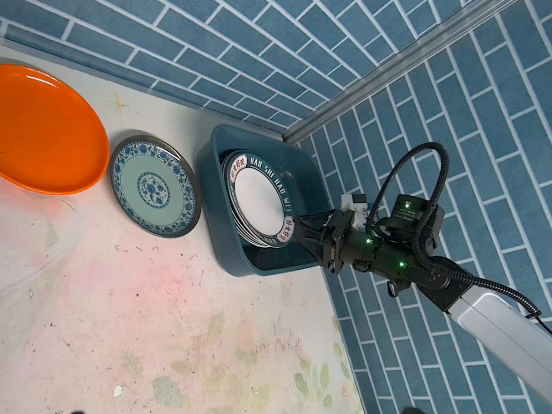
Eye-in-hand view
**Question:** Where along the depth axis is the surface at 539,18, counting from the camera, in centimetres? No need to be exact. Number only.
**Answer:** 63

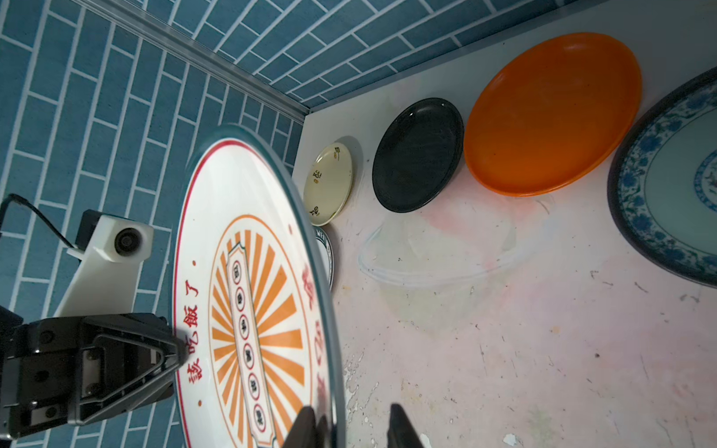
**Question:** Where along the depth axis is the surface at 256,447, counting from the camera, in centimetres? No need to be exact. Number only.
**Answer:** 14

